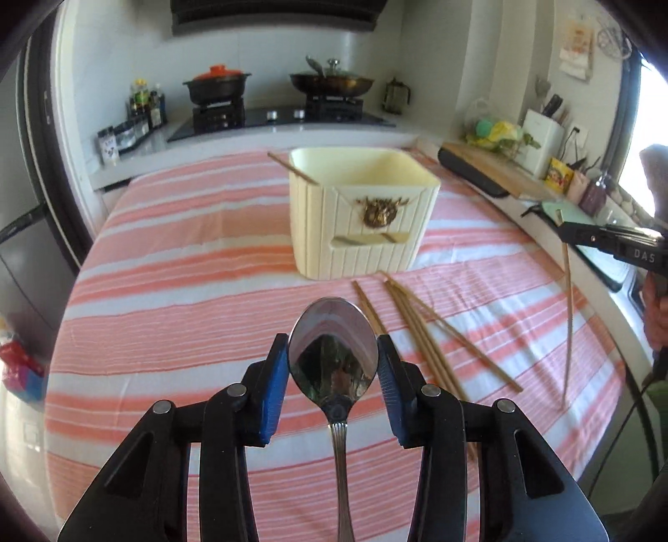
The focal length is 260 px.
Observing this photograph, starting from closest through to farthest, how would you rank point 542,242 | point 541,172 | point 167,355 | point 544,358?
point 167,355
point 544,358
point 542,242
point 541,172

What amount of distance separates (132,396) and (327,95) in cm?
95.9

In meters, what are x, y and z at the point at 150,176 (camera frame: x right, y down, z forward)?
(-0.467, -0.257, 0.509)

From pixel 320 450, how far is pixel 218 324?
0.16 metres

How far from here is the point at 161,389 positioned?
0.19 m

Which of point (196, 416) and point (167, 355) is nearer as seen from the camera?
point (196, 416)

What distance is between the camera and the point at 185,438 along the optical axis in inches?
2.37

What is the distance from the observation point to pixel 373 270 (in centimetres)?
31.7

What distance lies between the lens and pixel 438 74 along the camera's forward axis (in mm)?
760

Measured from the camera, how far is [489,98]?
73.2 cm

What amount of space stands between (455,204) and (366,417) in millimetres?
464

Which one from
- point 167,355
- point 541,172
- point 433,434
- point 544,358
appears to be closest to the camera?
point 433,434

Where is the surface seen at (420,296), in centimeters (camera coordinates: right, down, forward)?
(10.9, 2.5, 30.5)

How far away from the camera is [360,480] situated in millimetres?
158

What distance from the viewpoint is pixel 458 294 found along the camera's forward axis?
314 mm

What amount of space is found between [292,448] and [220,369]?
10.0 centimetres

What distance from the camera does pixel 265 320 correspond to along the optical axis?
10.37 inches

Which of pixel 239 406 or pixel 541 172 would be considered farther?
pixel 541 172

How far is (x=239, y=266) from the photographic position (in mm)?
313

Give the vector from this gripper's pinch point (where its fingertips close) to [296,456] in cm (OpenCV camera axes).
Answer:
(-2.9, 11.2, 4.0)

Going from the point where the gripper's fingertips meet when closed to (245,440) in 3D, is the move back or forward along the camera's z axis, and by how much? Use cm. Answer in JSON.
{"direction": "back", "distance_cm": 6.8}

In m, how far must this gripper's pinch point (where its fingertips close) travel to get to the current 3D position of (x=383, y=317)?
0.16

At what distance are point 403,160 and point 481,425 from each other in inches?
13.20

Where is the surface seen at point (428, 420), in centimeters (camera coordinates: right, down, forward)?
(2.9, 4.4, 6.6)

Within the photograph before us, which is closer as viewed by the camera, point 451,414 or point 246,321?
point 451,414

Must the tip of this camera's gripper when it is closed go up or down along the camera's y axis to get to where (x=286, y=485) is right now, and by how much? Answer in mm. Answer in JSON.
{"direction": "down", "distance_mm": 131}

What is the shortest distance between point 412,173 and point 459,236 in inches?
6.50
